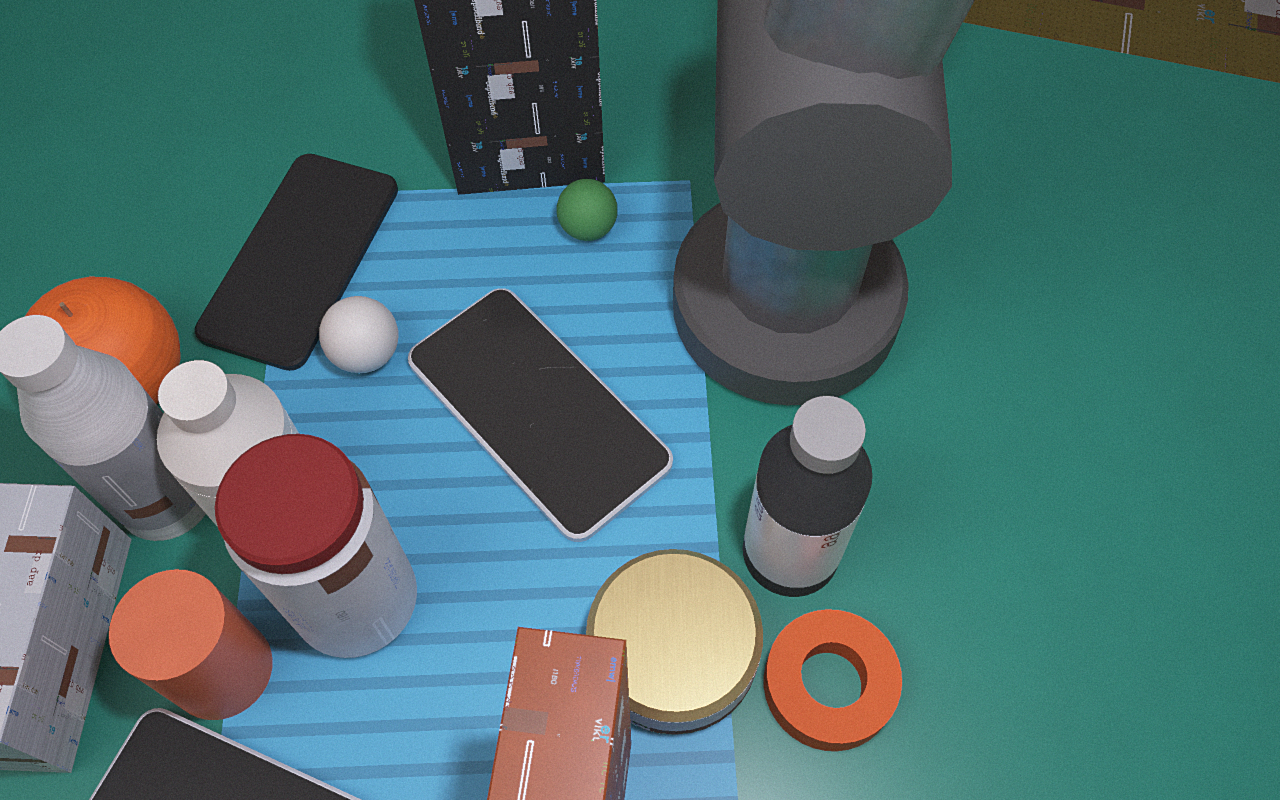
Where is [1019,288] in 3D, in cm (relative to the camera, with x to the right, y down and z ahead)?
(22.4, -6.6, 69.3)

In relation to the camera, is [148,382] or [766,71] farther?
[148,382]

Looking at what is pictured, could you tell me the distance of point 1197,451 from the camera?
0.644 metres

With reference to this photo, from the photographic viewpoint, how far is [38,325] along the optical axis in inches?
19.54

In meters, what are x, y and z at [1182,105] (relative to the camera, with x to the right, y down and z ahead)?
(0.349, -0.190, 0.758)

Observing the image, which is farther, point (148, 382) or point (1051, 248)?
point (1051, 248)

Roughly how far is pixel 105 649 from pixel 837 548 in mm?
369

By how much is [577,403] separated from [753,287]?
0.117 m

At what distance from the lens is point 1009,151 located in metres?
0.741

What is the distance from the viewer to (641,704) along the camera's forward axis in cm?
54.5

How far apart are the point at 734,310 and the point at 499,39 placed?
0.190 meters

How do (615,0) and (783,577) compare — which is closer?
(783,577)

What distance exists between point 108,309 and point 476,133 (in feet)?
0.724

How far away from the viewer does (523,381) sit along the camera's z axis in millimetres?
655

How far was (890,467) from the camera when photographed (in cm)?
64.0

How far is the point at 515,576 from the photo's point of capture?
0.611 meters

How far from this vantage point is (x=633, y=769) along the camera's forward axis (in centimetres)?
56.5
